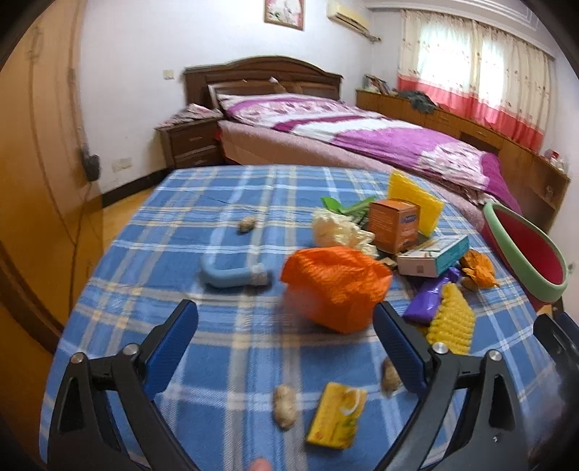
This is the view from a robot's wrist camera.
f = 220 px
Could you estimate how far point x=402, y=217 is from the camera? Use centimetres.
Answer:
20.4 cm.
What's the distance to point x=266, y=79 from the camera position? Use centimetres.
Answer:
183.0 cm.
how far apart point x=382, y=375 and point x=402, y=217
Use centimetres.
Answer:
15.0 cm.
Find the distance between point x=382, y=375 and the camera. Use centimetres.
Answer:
13.0 cm.
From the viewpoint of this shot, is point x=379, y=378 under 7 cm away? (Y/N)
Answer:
N.
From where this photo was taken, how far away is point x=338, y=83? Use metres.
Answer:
2.445 m.
